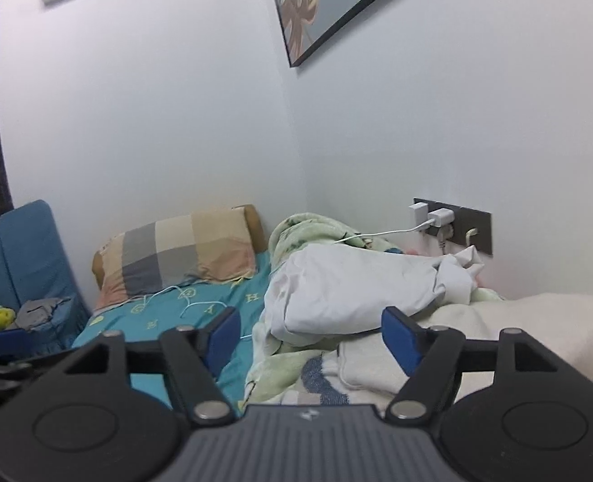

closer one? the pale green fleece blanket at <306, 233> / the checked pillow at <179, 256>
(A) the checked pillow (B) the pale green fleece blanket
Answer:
B
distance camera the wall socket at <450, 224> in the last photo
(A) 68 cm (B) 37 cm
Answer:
A
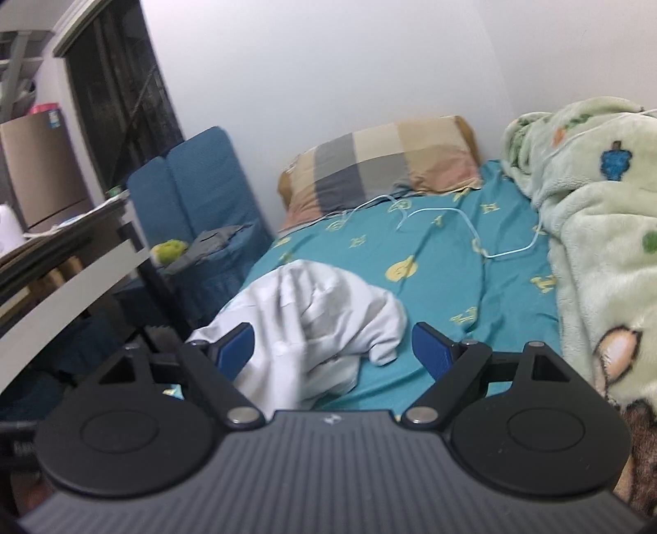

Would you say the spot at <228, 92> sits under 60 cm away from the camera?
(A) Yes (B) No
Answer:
B
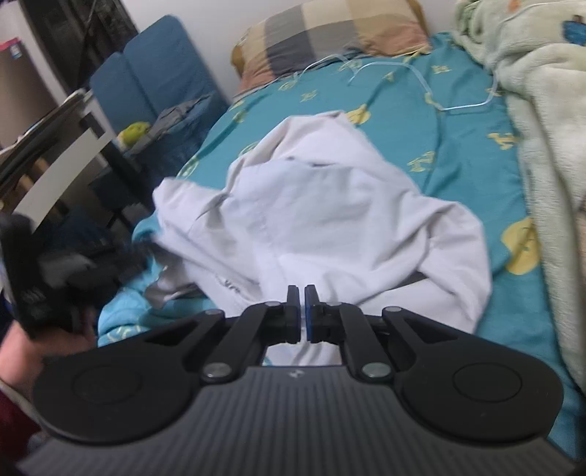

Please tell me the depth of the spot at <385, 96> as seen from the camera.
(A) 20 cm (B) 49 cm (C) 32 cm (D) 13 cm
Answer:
B
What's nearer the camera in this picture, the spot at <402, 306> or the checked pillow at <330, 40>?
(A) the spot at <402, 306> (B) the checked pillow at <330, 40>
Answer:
A
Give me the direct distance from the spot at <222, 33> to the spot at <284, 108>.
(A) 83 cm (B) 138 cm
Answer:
A
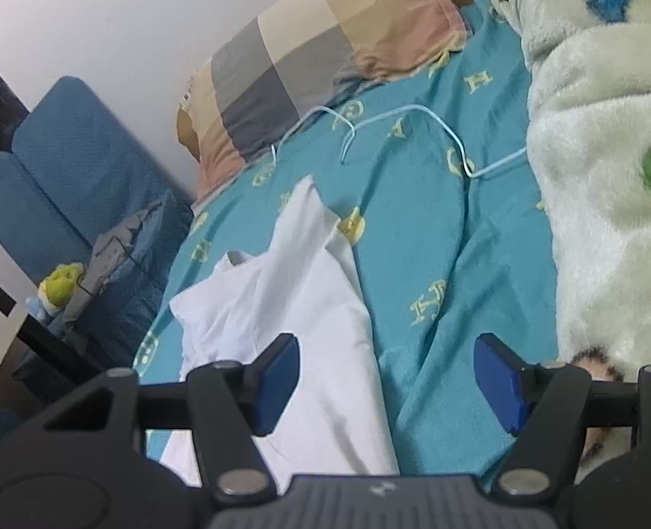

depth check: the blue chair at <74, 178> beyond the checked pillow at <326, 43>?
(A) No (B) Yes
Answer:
B
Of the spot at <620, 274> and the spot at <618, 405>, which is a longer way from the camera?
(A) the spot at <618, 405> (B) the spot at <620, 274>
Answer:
B
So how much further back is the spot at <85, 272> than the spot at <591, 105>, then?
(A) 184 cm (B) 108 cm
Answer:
B
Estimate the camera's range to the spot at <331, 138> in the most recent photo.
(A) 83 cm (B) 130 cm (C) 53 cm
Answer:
A
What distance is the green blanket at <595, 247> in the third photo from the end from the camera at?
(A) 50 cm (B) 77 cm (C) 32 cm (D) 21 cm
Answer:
D
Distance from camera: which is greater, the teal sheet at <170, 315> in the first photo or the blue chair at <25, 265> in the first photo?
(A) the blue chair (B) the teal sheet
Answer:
A
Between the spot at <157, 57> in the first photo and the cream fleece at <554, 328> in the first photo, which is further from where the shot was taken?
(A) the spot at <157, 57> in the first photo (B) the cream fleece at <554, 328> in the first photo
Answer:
A
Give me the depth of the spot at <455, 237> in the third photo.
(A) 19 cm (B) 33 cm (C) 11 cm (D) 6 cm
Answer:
A
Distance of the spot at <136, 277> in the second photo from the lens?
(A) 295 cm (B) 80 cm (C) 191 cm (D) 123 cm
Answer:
D
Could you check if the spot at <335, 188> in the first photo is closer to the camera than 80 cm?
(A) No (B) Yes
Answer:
A
